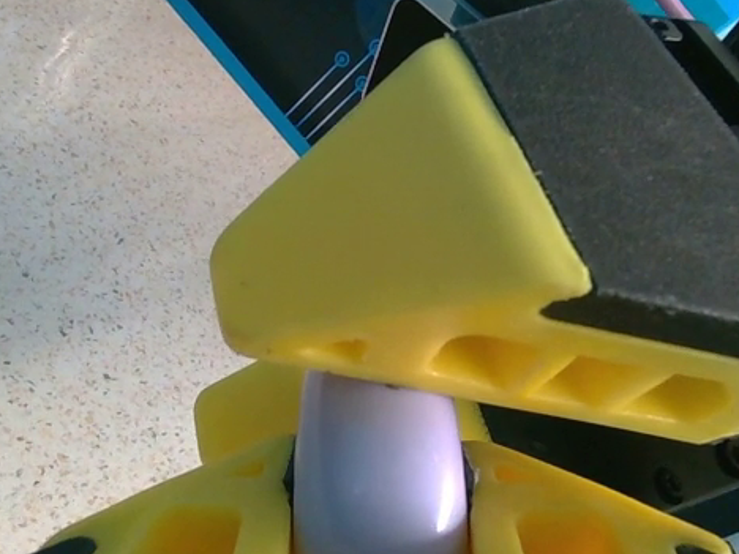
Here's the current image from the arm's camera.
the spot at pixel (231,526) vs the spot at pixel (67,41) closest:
The spot at pixel (231,526)
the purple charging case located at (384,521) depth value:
63 mm
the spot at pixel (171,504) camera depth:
71 mm
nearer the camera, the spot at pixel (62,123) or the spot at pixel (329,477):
The spot at pixel (329,477)
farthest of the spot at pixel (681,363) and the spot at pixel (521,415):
The spot at pixel (521,415)
